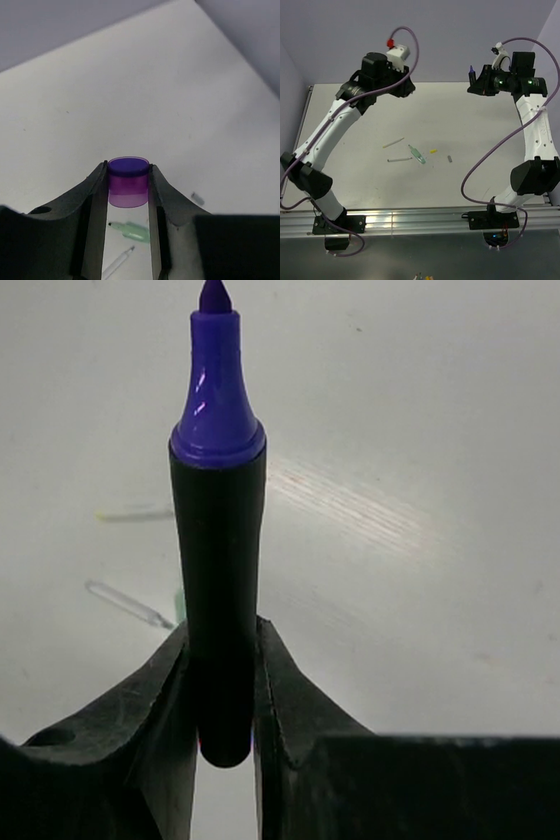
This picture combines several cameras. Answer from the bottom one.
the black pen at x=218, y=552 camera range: 97 mm.
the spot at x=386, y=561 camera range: 459 mm.
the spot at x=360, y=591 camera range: 465 mm.
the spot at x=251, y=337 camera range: 540 mm.
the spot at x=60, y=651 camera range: 596 mm.
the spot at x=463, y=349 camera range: 454 mm.
